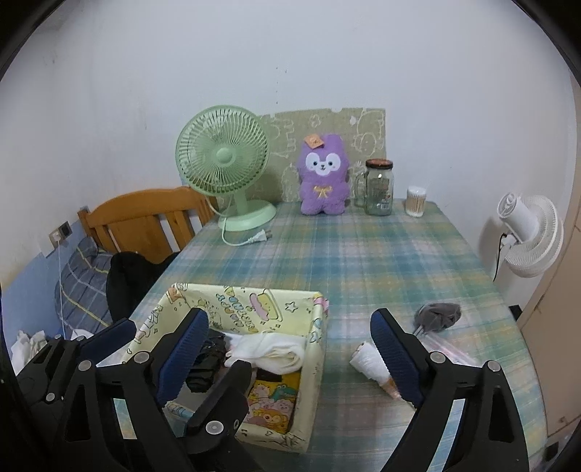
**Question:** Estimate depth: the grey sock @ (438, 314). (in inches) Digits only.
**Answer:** 9

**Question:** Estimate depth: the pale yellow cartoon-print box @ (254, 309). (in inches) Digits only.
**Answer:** 10

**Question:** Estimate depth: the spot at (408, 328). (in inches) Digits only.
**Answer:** 11

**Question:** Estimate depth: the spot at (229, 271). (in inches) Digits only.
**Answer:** 17

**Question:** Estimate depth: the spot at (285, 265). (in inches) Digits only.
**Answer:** 17

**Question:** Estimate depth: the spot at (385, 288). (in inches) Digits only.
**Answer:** 14

